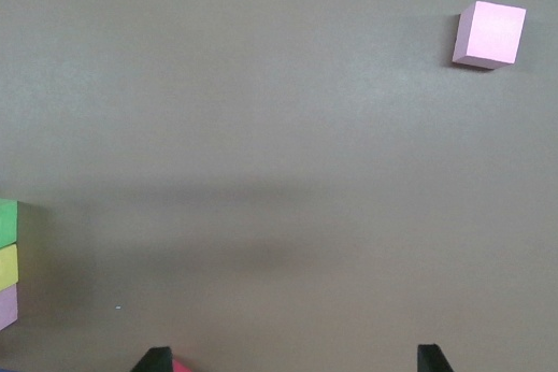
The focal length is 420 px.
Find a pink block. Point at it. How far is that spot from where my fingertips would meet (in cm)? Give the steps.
Where the fingertips would meet: pixel (296, 351), depth ≈ 16.4 cm
Pink block: pixel (489, 30), depth ≈ 48.2 cm
Forward = object depth - fingertip depth = 48.2 - 16.4 = 31.8 cm
Right of the fingertips ≈ 20.4 cm
Down from the fingertips ≈ -25.7 cm
Distance = √(forward² + right² + down²) = √(31.8² + 20.4² + (-25.7)²) = 45.7 cm
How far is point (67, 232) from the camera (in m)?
0.594
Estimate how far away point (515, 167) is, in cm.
56.6
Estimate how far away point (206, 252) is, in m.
0.595
